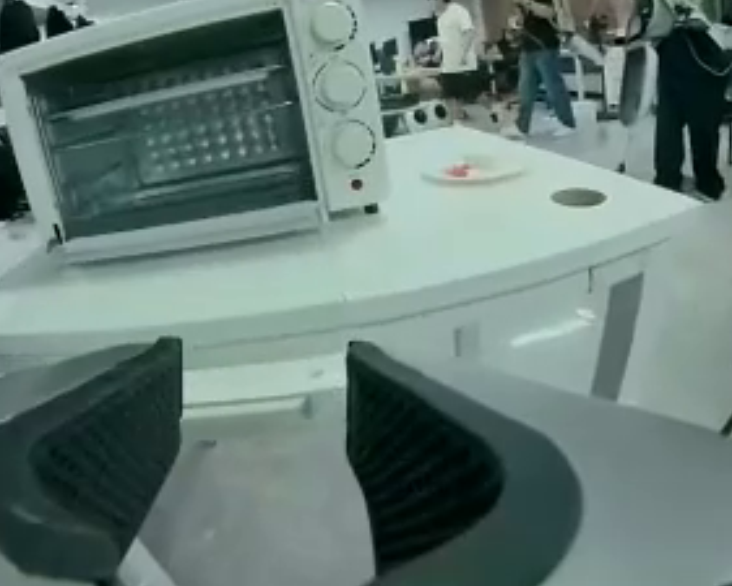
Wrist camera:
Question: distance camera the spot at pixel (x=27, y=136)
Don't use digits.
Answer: Thirty-one centimetres

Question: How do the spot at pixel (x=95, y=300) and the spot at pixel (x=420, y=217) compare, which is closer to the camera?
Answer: The spot at pixel (x=95, y=300)

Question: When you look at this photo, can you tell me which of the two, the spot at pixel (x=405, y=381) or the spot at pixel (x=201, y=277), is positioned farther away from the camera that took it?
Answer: The spot at pixel (x=201, y=277)

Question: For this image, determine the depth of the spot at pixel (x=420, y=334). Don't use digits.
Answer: Thirty-four centimetres

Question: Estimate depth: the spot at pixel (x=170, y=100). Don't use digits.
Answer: Thirty-five centimetres

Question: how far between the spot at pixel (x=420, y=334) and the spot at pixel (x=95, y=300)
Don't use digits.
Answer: Twenty-nine centimetres

